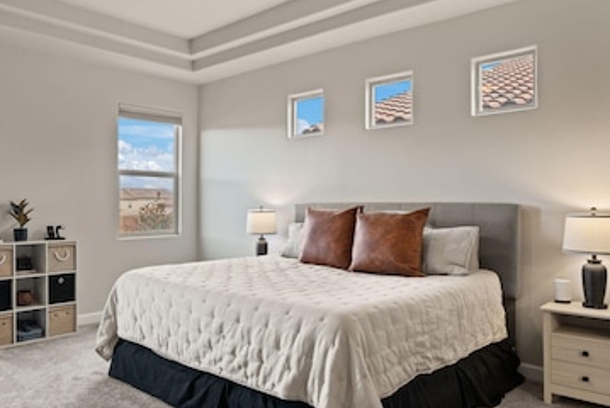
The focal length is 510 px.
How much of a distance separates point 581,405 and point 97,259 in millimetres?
4154

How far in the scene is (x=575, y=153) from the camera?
3.71 meters

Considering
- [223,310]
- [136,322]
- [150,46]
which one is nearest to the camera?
[223,310]

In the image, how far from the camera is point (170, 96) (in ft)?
18.8

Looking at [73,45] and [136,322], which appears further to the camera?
[73,45]

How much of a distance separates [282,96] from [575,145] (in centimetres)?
267

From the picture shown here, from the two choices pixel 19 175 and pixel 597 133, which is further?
pixel 19 175

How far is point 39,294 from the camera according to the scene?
438 cm

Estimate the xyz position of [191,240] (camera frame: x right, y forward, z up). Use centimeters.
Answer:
(-138, 600, -43)

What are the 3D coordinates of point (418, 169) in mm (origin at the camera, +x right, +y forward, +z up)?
(903, 4412, 287)

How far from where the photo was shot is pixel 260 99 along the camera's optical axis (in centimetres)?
548

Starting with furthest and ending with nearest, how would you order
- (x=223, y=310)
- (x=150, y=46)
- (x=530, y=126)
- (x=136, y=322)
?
1. (x=150, y=46)
2. (x=530, y=126)
3. (x=136, y=322)
4. (x=223, y=310)

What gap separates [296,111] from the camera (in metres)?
5.29

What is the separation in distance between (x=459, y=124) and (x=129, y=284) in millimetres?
2762

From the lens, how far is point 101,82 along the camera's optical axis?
506cm

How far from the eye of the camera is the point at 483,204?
399 centimetres

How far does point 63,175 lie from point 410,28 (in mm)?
3419

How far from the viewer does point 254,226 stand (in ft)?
16.6

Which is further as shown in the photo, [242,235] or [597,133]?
[242,235]

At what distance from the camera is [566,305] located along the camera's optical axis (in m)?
3.47

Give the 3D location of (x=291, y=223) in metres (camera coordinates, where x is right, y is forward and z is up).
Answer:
(-0.16, 5.10, -0.19)

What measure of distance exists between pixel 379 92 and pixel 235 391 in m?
3.01

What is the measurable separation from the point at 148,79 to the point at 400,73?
272 centimetres
